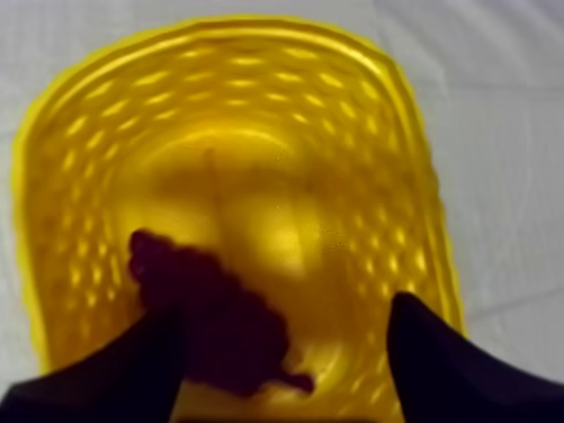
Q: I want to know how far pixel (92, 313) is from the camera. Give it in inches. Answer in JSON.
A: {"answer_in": 7.8}
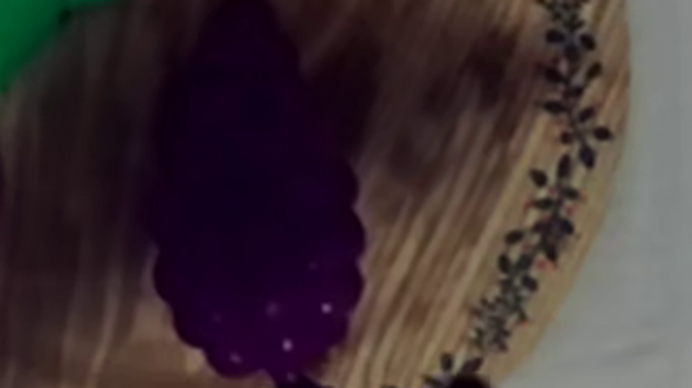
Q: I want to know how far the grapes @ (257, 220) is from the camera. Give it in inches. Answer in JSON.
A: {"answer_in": 8.7}
